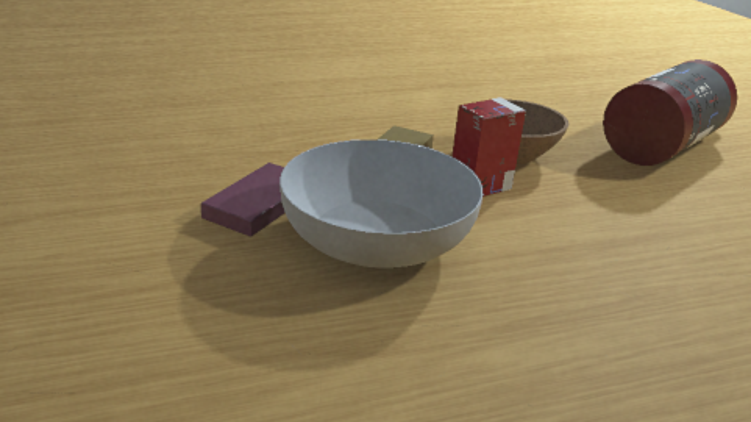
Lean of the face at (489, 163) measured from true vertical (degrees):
0°
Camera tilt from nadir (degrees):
61°
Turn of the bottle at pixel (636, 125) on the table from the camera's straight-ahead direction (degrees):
42°
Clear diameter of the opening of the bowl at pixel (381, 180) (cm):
12.9 centimeters
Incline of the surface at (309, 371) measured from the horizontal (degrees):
0°
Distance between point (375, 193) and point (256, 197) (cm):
8.7 centimeters
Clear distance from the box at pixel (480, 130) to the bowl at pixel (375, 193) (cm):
3.0 centimeters
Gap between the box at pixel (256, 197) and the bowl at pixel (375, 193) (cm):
1.3 centimeters
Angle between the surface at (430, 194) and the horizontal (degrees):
46°
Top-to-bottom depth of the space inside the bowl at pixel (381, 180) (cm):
3.9 centimeters
